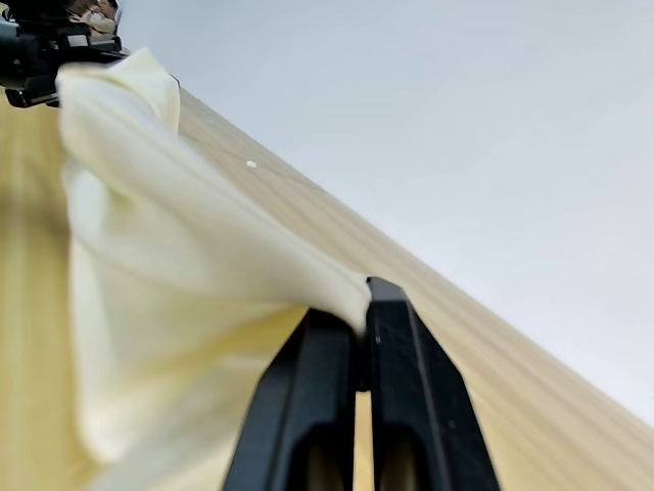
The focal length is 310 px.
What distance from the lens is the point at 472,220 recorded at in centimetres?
59.6

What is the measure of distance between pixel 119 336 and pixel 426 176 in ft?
1.999

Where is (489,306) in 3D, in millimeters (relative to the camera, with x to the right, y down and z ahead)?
(305, 82, 600)

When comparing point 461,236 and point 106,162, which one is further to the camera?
point 461,236

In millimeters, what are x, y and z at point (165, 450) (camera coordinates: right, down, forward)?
(-84, 94, 155)

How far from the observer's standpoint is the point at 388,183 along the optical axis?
0.677 m

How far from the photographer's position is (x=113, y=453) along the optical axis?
0.551 feet

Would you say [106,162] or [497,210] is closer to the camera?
[106,162]

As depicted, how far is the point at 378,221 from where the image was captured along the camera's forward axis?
0.693 metres

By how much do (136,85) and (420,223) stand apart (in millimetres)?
574

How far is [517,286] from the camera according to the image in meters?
0.572

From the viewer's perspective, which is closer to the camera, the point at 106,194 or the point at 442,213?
the point at 106,194

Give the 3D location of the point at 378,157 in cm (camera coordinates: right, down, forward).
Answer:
(10.3, -23.4, 68.0)

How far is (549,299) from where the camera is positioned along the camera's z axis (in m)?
0.545

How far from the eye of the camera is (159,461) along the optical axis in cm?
15.8

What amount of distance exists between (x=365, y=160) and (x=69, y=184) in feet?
2.025

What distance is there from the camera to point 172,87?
0.189m

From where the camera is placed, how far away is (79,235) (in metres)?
0.134

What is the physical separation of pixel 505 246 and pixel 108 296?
606 millimetres

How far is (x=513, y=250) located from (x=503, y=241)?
0.022m

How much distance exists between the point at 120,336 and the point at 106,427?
0.069m
